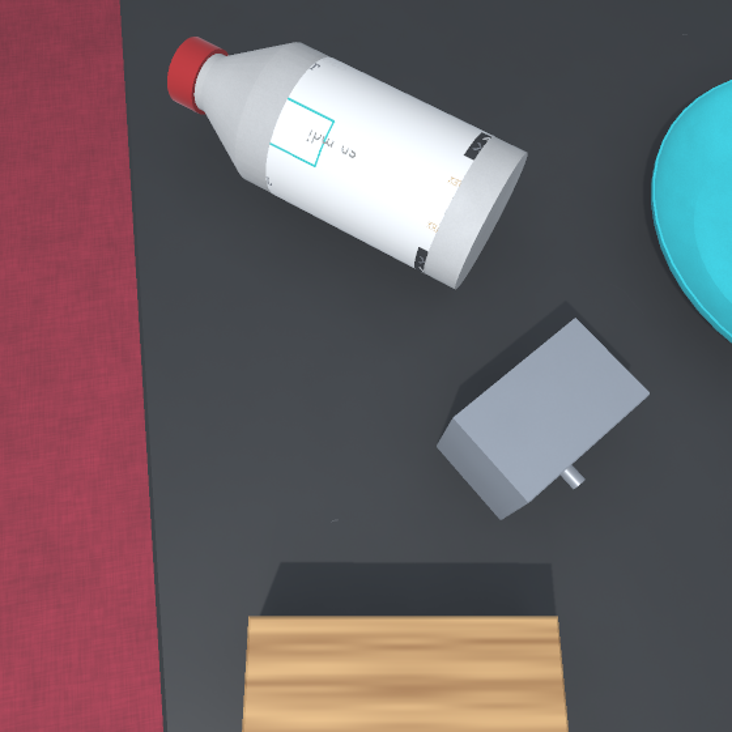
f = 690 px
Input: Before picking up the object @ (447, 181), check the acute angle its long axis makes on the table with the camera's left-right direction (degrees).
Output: approx. 30 deg
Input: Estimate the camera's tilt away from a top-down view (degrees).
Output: approx. 21 deg
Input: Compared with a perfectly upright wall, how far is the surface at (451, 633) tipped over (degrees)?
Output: approx. 90 deg
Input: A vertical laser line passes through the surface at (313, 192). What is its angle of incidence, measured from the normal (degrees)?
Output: approx. 78 deg
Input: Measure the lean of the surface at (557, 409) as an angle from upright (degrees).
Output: approx. 90 deg
